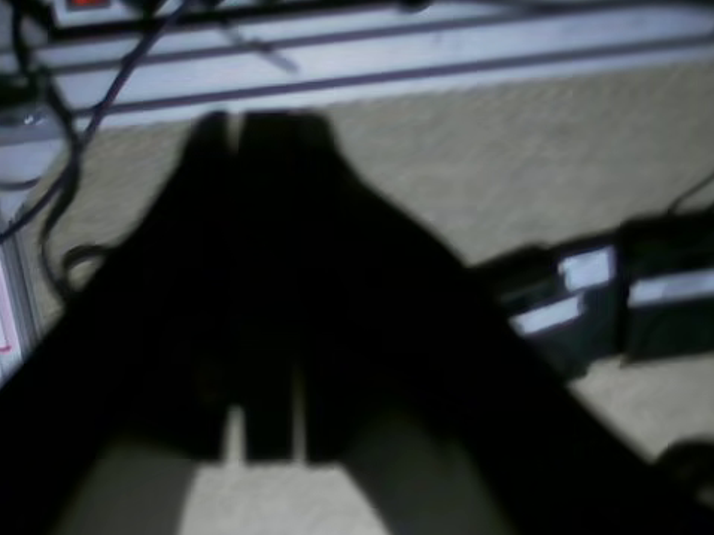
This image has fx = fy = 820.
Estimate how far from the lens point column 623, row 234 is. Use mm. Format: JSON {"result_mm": 686}
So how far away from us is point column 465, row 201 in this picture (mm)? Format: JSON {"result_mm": 663}
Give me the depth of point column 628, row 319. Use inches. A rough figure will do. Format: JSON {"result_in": 27}
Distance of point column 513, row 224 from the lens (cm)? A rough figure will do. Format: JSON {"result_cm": 68}
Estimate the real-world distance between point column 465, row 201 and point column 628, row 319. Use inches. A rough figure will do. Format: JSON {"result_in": 7}
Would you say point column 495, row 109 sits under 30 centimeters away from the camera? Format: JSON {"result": false}
